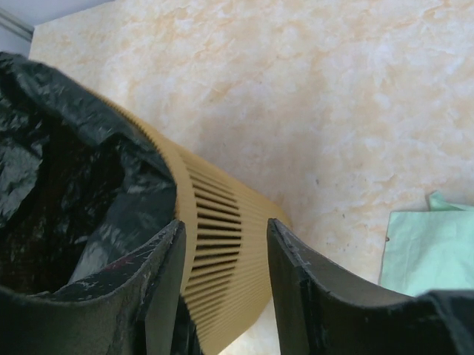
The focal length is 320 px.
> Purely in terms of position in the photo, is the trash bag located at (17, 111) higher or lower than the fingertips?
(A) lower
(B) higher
B
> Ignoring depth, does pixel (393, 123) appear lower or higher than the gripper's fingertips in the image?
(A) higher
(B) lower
A
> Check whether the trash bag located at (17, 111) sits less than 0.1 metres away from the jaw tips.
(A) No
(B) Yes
A
